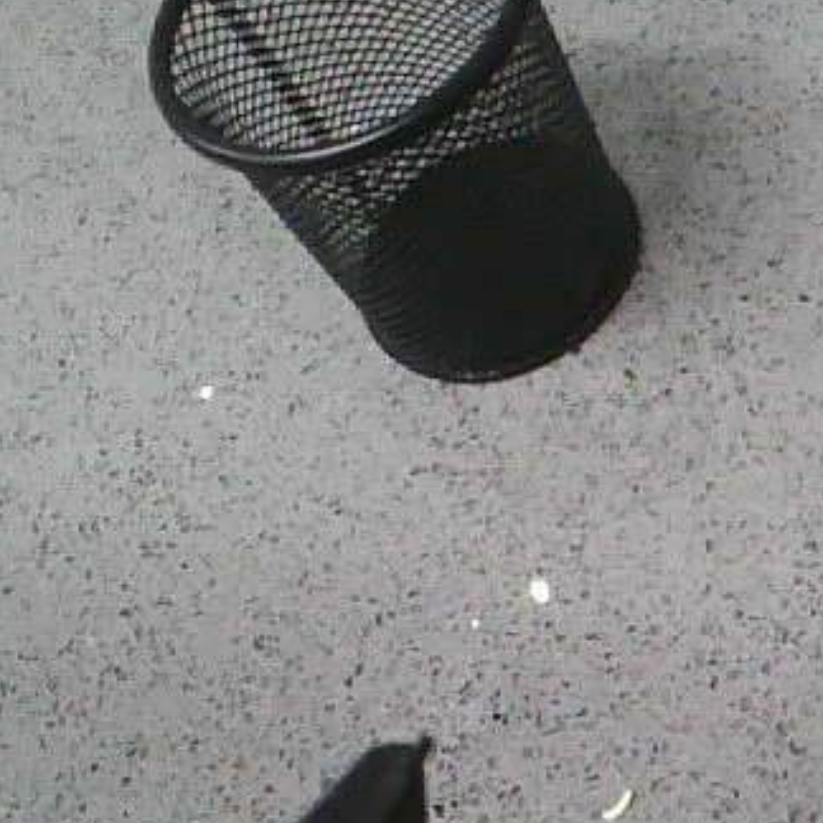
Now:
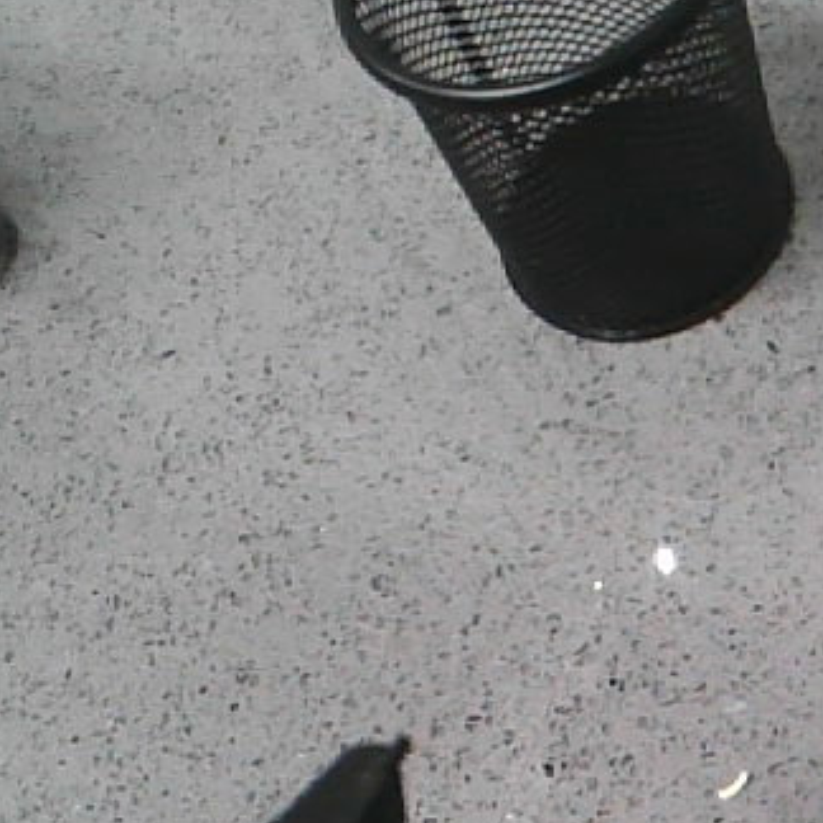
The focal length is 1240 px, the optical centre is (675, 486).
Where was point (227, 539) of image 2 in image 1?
[109, 615]
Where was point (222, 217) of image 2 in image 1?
[85, 296]
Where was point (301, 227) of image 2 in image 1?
[164, 299]
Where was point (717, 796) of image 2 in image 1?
[603, 817]
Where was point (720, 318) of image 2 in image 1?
[577, 351]
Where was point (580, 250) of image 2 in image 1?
[426, 298]
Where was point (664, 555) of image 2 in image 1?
[538, 586]
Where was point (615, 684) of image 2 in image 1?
[499, 718]
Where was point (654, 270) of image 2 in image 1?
[503, 311]
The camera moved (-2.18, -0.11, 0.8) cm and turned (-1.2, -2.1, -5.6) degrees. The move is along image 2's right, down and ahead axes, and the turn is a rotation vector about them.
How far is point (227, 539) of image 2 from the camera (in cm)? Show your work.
In image 1: (109, 615)
Lens distortion: small
With the camera's turn undone = (109, 615) rotated by (1.2, 2.1, 5.6) degrees = (155, 534)
Disparity in x = 155 - 227 = -72 px
Pixels from centre = 155 - 675 = -520 px
Depth = (focal length * move right - pixels from centre * move ahead) / disparity = (1240 * (-2.18) - (-520) * 0.8) / (-72) = (-2703.2 - (-416)) / (-72) = -2287.2 / (-72) = 31.8 cm
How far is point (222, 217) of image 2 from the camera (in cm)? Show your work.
In image 1: (85, 296)
Lens distortion: small
With the camera's turn undone = (85, 296) rotated by (1.2, 2.1, 5.6) degrees = (160, 219)
Disparity in x = 160 - 222 = -62 px
Pixels from centre = 160 - 675 = -515 px
Depth = (focal length * move right - pixels from centre * move ahead) / disparity = (1240 * (-2.18) - (-515) * 0.8) / (-62) = (-2703.2 - (-412)) / (-62) = -2291.2 / (-62) = 37.0 cm
